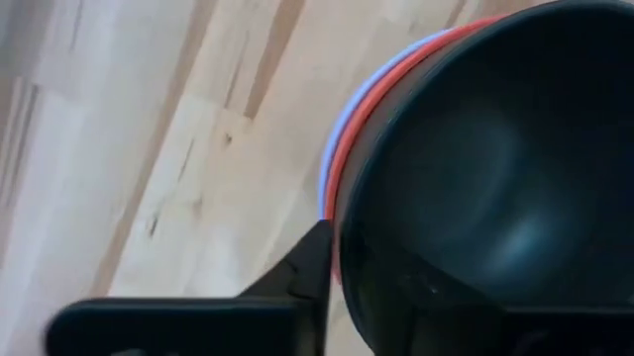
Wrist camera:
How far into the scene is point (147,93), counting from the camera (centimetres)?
Roughly 18.2 cm from the viewpoint.
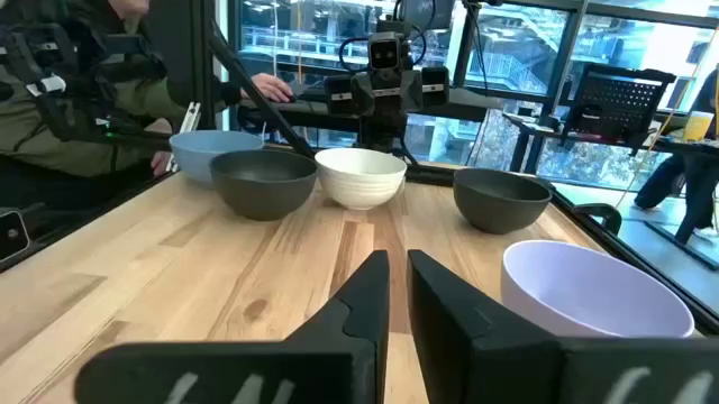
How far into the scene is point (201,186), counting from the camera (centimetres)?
Roughly 61.1 cm from the viewpoint.
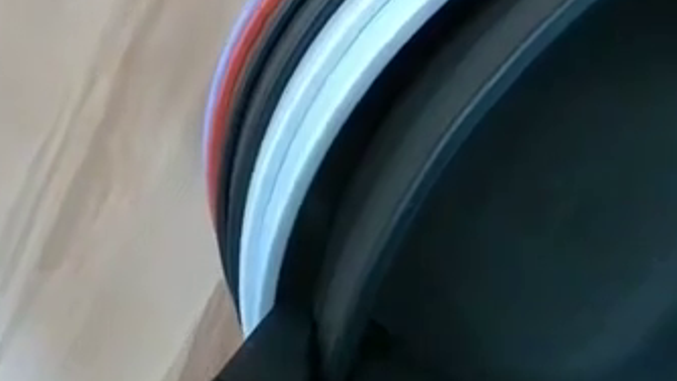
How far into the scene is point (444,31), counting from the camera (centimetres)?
Roughly 9.4 cm from the viewpoint.
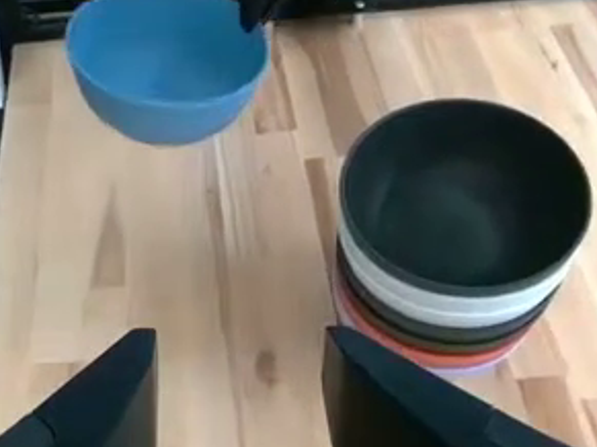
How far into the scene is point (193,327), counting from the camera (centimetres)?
Roughly 57.1 cm from the viewpoint.
